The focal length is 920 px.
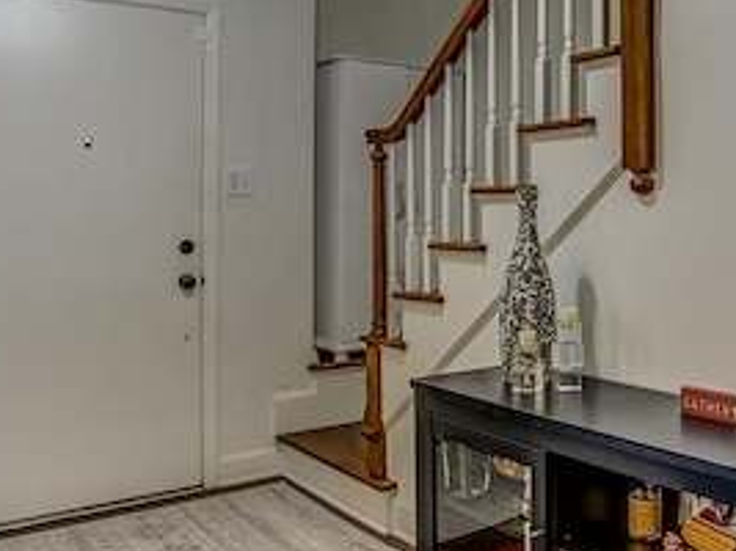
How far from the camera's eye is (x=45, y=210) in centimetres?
371

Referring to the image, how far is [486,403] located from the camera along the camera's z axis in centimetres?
222

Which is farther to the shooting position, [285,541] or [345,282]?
[345,282]

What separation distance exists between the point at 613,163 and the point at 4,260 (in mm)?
2360

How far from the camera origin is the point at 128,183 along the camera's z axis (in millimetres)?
3828

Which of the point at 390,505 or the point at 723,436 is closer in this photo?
the point at 723,436

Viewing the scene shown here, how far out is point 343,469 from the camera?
3615mm

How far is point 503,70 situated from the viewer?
13.5ft

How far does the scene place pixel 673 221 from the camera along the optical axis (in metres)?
2.22

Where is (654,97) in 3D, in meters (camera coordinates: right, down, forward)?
(0.73, -0.45, 2.22)

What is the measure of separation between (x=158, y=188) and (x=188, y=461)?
3.70ft

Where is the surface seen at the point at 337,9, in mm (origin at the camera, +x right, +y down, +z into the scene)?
(-134, -1314, 4557)

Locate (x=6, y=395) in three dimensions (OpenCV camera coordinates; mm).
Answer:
(-1291, 431, 3711)

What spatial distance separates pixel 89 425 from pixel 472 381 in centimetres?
195

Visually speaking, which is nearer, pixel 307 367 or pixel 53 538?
pixel 53 538

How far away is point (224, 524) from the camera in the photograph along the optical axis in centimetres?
357

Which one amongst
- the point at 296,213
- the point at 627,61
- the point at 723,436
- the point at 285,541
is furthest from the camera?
the point at 296,213

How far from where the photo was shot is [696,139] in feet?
7.04

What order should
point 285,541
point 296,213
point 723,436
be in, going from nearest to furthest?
point 723,436 < point 285,541 < point 296,213

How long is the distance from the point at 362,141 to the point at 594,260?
2003mm

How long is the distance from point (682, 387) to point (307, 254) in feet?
7.59

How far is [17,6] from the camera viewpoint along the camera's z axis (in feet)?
11.9

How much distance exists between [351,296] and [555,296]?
1838 mm
